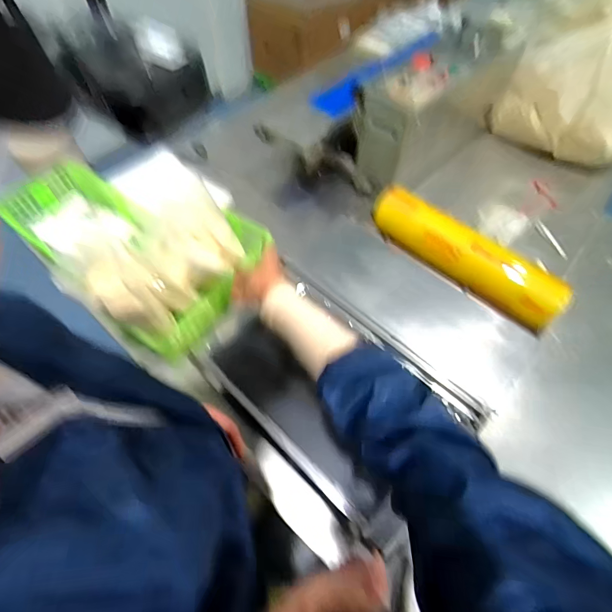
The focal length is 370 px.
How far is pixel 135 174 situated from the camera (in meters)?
1.043

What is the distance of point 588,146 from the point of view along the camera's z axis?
3.341ft

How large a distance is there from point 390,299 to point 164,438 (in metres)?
0.529

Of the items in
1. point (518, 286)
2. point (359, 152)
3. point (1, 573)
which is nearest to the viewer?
point (1, 573)

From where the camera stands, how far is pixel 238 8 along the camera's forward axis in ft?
7.174

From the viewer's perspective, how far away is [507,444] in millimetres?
1441

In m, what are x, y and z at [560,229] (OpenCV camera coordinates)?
(0.713, -0.214, 1.036)

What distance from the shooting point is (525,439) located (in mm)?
1346

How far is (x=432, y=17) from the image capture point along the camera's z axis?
55.25 inches

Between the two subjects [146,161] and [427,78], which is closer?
[427,78]

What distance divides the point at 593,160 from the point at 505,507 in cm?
120.4

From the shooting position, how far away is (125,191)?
1057mm

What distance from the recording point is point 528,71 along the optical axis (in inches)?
42.64

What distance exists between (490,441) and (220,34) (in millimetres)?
2676

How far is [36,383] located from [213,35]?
8.866ft

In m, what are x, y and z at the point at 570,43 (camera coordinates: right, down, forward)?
(0.726, -0.718, 1.011)

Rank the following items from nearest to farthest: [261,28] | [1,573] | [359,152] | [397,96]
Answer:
1. [1,573]
2. [397,96]
3. [359,152]
4. [261,28]

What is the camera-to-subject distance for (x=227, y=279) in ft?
2.468

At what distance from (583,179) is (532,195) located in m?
0.257

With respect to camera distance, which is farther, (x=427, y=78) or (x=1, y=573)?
(x=427, y=78)

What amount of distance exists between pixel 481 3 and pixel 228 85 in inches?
65.86

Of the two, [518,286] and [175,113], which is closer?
[175,113]

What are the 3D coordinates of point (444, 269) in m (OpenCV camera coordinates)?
(0.295, -0.078, 0.784)
